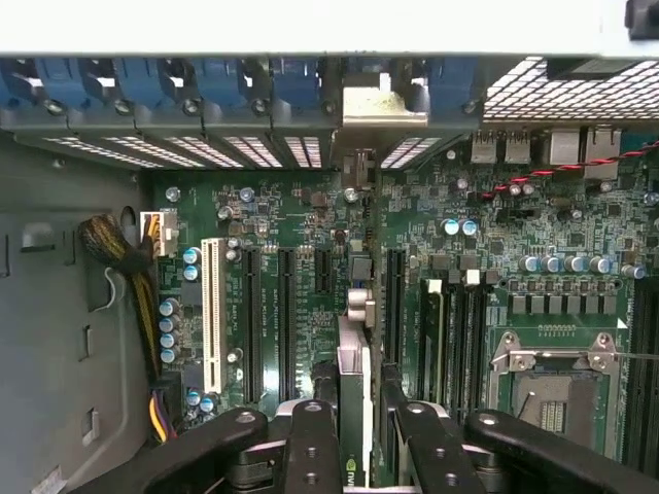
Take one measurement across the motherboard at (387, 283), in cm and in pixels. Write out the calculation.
Actual size ≈ 27.5 cm
Endpoints: (157, 267), (634, 302)
Size in the image = √((634 − 157)² + (302 − 267)²) = 478 px
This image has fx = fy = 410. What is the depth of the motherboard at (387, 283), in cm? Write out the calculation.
Distance = focal length × actual size / size in the image = 410 × 27.5 / 478 = 23.6 cm
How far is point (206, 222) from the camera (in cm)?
22.8
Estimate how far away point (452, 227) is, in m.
0.22
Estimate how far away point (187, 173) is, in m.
0.23
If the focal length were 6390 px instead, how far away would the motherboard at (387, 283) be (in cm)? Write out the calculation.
Distance = focal length × actual size / size in the image = 6390 × 27.5 / 478 = 367.6 cm
